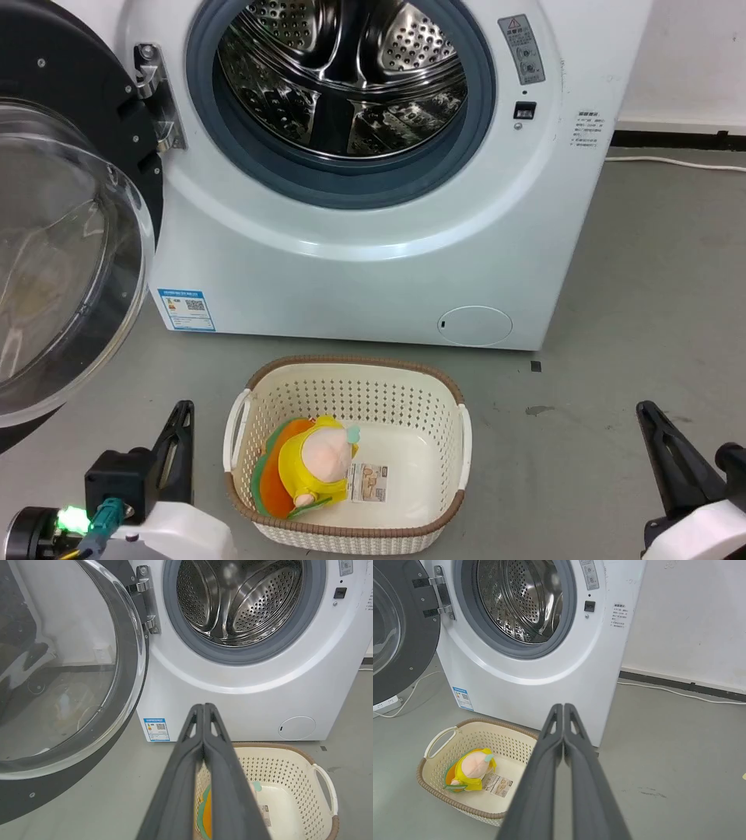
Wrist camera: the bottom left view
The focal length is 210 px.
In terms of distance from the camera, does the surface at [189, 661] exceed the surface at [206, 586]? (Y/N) N
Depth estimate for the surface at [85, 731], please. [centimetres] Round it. approximately 34 centimetres
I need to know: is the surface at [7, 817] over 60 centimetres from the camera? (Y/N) N
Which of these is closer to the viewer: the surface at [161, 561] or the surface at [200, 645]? the surface at [161, 561]
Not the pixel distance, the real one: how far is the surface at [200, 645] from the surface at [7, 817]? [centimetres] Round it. approximately 46 centimetres
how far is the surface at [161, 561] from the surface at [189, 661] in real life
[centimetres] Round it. approximately 22 centimetres
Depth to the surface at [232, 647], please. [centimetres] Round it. approximately 51 centimetres
